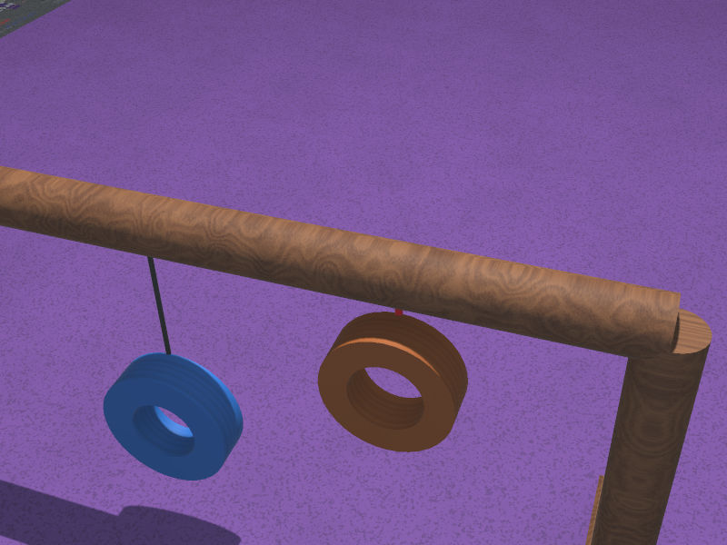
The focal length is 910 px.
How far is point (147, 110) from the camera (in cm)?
85.5
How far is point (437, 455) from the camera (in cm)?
50.2
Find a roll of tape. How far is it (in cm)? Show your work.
Pixel: (182, 398)
Endpoints: (119, 377), (228, 454)
Apparent span = sqrt((228 - 119)**2 + (454 - 377)**2) = 133 px
Real span ~ 6.0 cm
Distance = focal length * real span / apparent span = 910 * 6.0 / 133 = 41.1 cm
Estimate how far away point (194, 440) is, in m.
0.414
